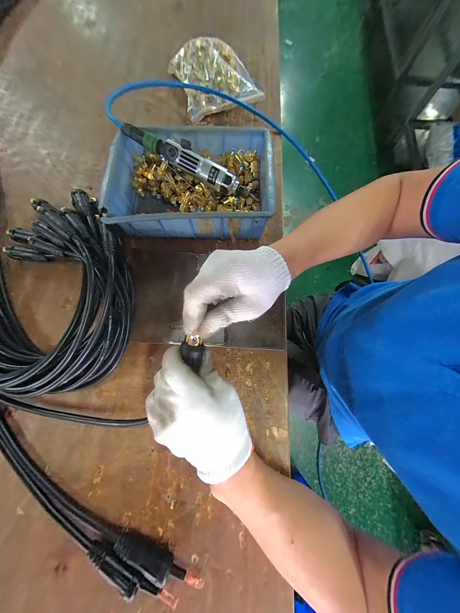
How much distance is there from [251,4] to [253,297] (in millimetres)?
1030

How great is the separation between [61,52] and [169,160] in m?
0.583

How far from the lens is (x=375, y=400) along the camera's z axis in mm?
263

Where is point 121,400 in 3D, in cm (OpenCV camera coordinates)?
(-17.9, 15.6, 32.1)

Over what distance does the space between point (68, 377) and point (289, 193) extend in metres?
1.431

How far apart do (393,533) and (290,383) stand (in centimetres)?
117.0

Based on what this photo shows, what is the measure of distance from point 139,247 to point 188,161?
184 mm

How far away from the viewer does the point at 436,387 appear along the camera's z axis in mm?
201

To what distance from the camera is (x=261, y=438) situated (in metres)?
0.310

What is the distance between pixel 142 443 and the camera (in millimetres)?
307

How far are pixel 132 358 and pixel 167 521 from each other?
0.788 feet

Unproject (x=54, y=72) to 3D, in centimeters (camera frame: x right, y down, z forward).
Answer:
(-47.4, -63.3, 52.3)

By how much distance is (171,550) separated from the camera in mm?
266

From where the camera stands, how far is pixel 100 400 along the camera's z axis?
32.0 cm

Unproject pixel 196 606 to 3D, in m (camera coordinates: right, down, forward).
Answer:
(-0.043, 0.393, 0.254)

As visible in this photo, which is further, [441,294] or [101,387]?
[101,387]

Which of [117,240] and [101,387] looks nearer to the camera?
[101,387]

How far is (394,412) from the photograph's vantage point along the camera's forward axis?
9.34 inches

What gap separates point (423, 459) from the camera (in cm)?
20.1

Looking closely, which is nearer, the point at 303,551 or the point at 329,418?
the point at 303,551

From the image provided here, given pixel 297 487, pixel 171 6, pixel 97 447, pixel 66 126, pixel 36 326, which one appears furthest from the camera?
pixel 171 6

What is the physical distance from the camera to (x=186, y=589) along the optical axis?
0.253 meters

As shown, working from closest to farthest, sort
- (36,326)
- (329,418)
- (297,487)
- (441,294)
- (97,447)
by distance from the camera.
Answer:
(441,294) < (297,487) < (97,447) < (36,326) < (329,418)
